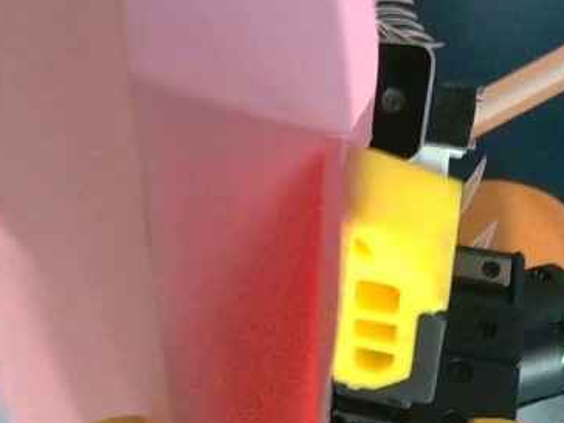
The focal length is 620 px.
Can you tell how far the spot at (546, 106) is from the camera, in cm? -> It's about 63.3 cm away.
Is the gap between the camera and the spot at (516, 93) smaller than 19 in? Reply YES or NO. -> NO.
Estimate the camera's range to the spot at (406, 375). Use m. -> The camera is 0.149 m from the spot at (406, 375).
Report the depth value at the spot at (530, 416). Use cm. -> Depth: 26.2 cm.
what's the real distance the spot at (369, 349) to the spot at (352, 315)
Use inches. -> Approximately 0.7 in.
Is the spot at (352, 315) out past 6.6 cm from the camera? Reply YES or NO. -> YES.
